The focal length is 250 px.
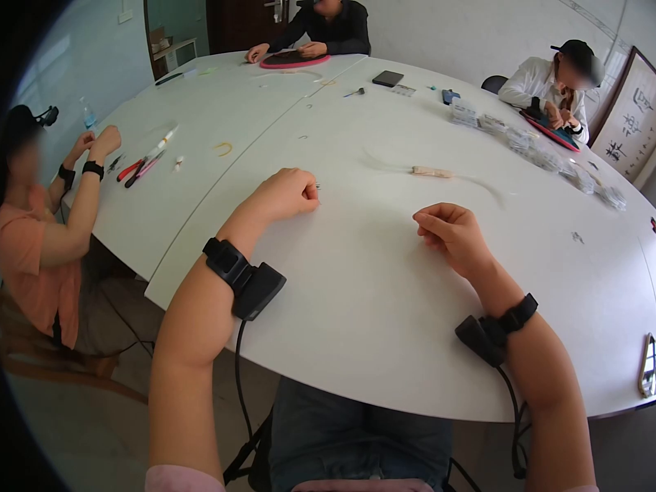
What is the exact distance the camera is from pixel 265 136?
0.499 metres

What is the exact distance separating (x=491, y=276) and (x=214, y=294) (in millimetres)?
319

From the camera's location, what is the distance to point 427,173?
419 millimetres

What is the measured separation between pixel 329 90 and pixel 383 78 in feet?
0.727

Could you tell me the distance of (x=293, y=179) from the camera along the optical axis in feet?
1.036

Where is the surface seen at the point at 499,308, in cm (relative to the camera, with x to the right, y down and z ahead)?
(20.0, 7.5, 24.1)

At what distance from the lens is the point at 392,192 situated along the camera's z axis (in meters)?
0.398

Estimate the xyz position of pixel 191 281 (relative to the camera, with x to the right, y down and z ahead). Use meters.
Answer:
(-0.156, 0.039, 0.254)

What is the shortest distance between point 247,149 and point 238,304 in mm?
340

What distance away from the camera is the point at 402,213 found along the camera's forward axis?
371mm

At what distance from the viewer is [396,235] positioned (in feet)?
1.142

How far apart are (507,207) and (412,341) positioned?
324 mm

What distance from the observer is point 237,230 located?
0.277 m

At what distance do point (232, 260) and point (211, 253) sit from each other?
26 millimetres

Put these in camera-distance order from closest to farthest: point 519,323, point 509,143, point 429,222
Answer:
1. point 519,323
2. point 429,222
3. point 509,143

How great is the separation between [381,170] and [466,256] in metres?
0.229

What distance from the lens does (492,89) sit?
1049mm

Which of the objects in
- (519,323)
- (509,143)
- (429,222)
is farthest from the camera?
(509,143)

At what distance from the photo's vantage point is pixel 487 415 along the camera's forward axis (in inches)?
8.92

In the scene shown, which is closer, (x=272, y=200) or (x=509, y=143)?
(x=272, y=200)

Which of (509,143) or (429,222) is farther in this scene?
(509,143)

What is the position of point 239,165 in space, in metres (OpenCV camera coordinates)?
(-0.174, -0.153, 0.447)
